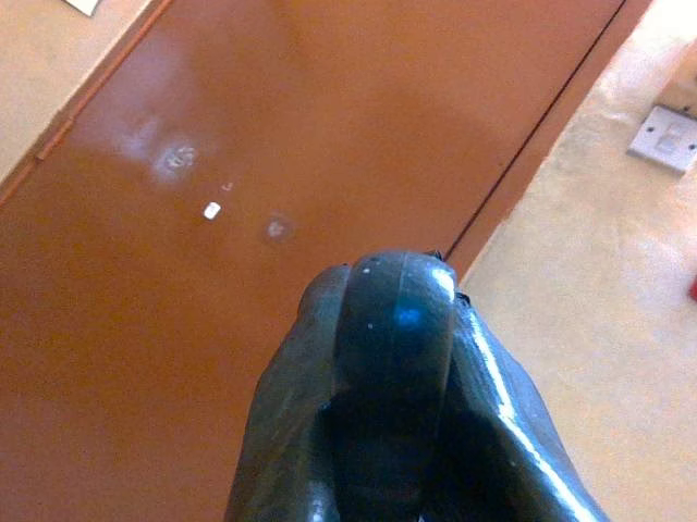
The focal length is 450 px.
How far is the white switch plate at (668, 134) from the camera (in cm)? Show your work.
True span ≈ 8.5 cm
Endpoints: (658, 162), (677, 112)
Apparent span = √((677 - 658)² + (162 - 112)²) = 53 px
Depth = focal length · true span / apparent span = 450 · 8.5 / 53 = 72.2 cm
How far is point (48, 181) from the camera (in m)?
0.859
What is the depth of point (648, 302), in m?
0.639
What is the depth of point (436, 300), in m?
0.062
